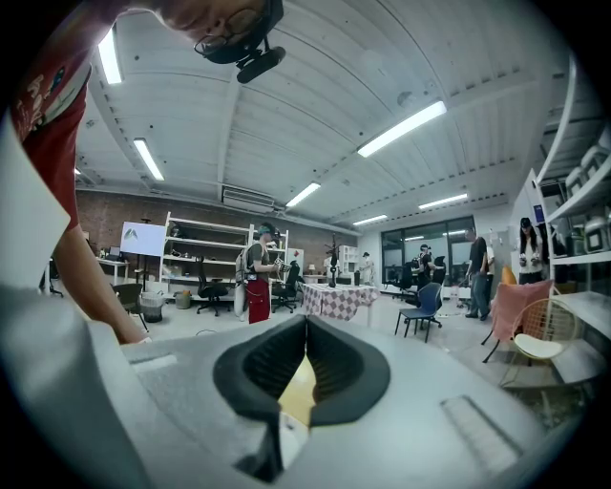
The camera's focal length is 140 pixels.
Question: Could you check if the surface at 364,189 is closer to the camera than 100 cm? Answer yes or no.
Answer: No

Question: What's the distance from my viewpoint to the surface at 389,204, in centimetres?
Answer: 353.4 cm

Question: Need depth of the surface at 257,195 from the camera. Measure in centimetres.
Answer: 344.7 cm

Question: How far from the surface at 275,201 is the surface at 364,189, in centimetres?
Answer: 248.4 cm

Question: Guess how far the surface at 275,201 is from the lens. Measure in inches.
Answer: 160.9 in

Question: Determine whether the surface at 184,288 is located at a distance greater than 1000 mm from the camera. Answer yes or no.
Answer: Yes

